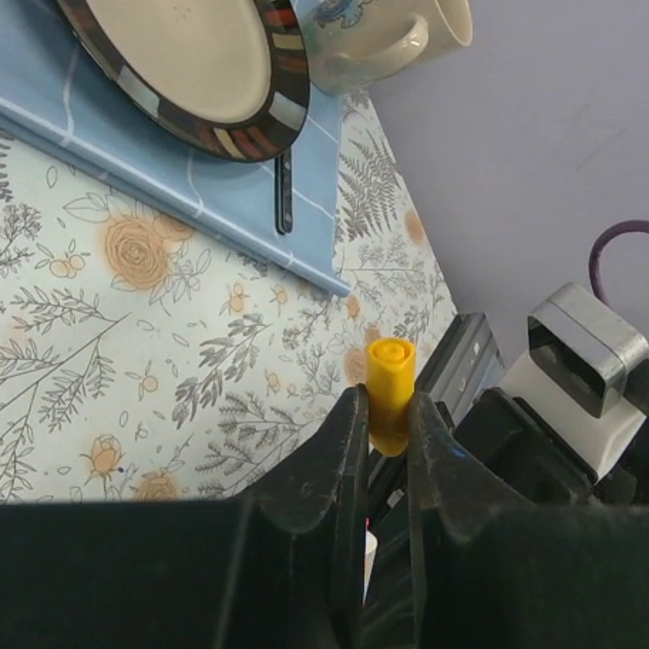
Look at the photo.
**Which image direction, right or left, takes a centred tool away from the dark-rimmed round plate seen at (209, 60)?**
Right

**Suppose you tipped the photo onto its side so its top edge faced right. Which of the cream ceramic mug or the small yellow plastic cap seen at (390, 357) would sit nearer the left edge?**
The small yellow plastic cap

